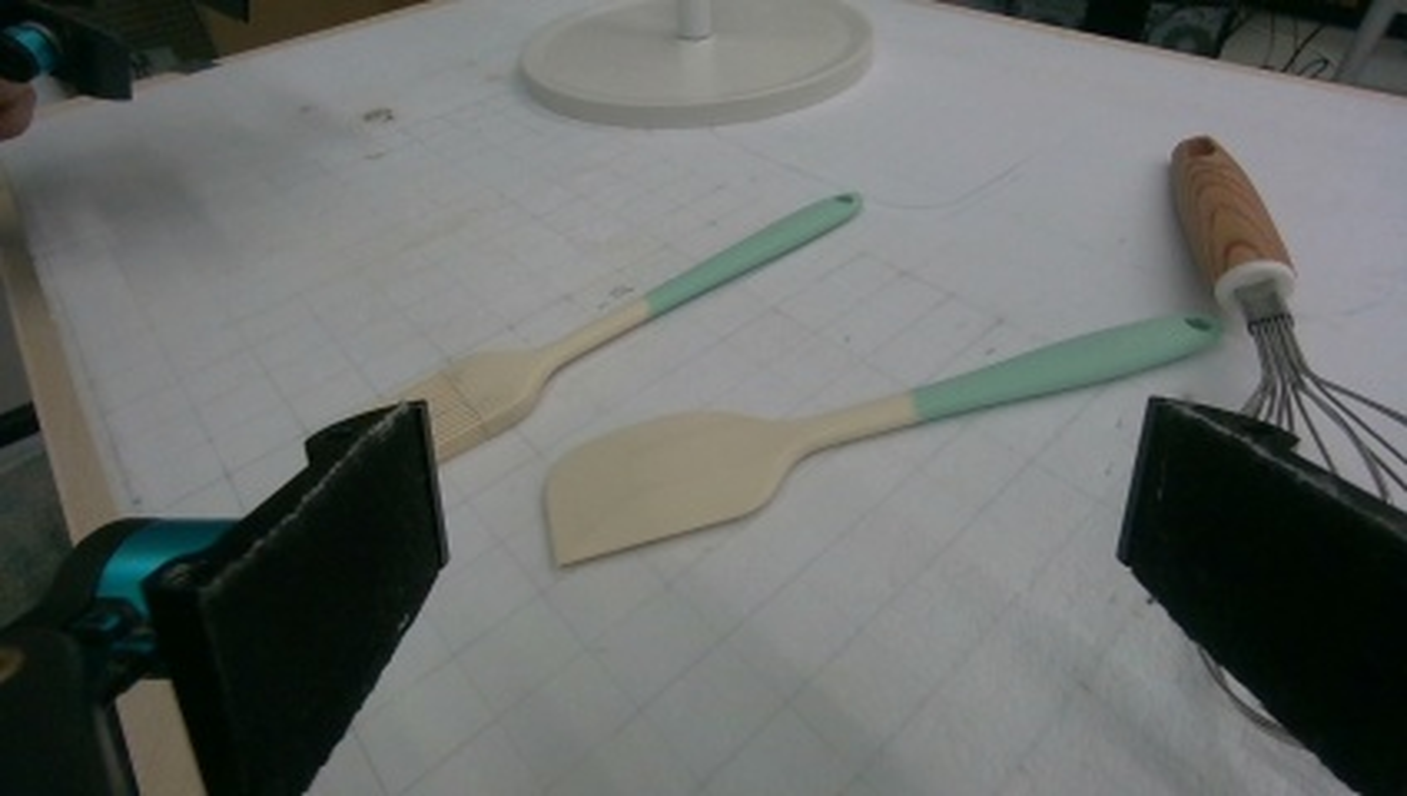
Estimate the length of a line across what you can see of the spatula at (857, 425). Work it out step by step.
Real size ≈ 20.5 cm
Edges: (549, 508), (1218, 328)
Size in the image = √((1218 - 549)² + (508 - 328)²) = 693 px
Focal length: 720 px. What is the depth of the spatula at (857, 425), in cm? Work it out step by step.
Distance = focal length × real size / size in the image = 720 × 20.5 / 693 = 21.3 cm
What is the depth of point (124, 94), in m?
0.262
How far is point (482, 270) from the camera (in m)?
0.279
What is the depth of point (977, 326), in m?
0.234
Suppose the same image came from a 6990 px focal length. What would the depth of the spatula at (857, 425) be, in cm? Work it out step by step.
Distance = focal length × real size / size in the image = 6990 × 20.5 / 693 = 206.8 cm
